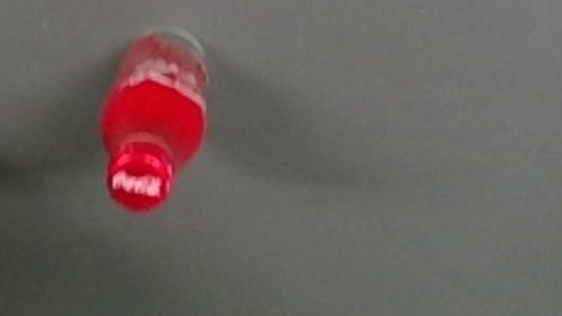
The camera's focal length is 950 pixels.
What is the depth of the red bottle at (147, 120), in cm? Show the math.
True size ≈ 5.0 cm
Endpoints: (101, 118), (204, 123)
Size in the image = √((204 − 101)² + (123 − 118)²) = 103 px
Depth = focal length × true size ÷ size in the image = 950 × 5.0 ÷ 103 = 46.1 cm
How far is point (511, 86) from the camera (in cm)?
58.2
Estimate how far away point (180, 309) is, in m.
0.61
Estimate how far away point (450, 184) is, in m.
0.59
